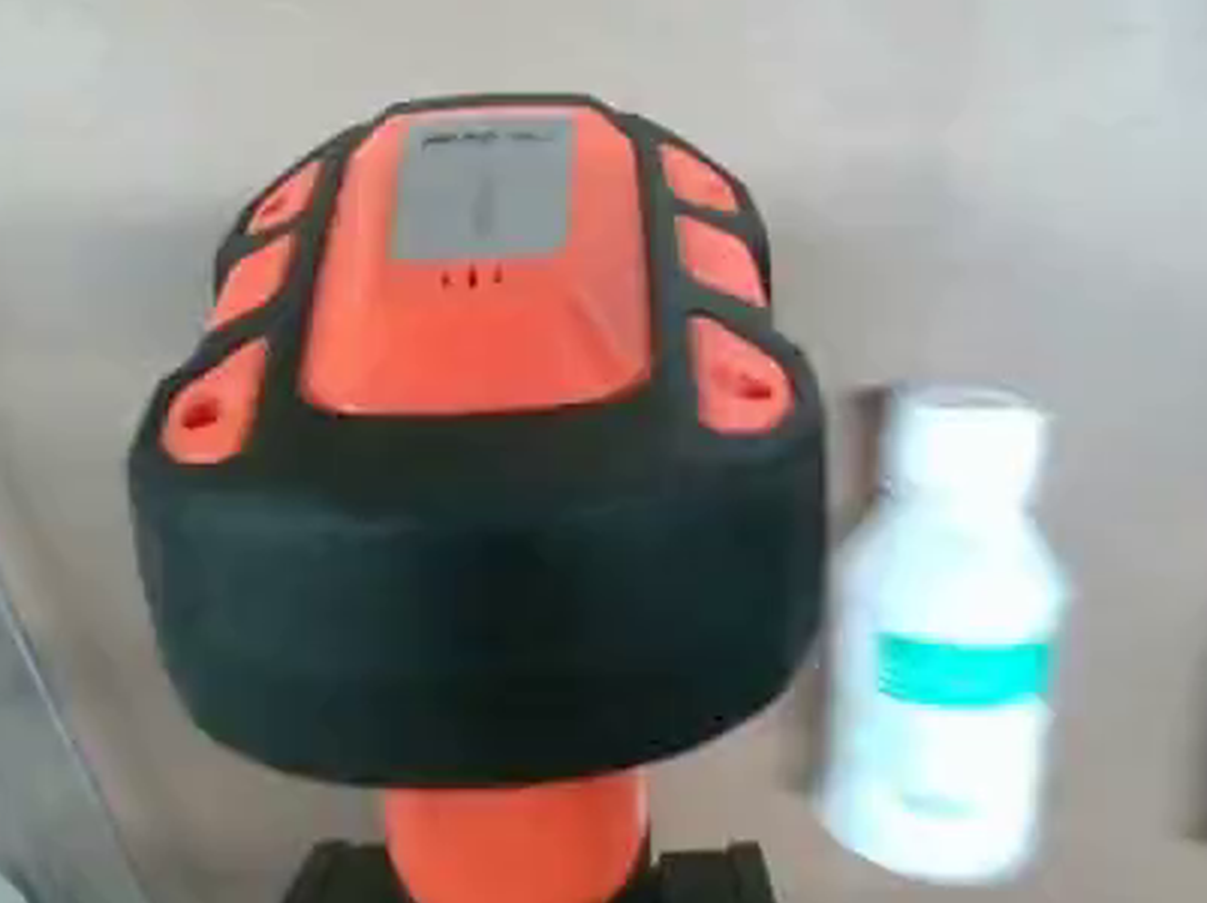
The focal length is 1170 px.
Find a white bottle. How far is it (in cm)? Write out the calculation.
Location: (946, 576)
Endpoints: (919, 878), (973, 394)
Apparent size = √((973 - 919)² + (878 - 394)²) = 487 px
True size ≈ 10.1 cm
Depth = focal length · true size / apparent size = 1170 · 10.1 / 487 = 24.3 cm
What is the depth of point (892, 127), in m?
0.24
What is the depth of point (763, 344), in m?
0.10
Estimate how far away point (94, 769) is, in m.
0.31
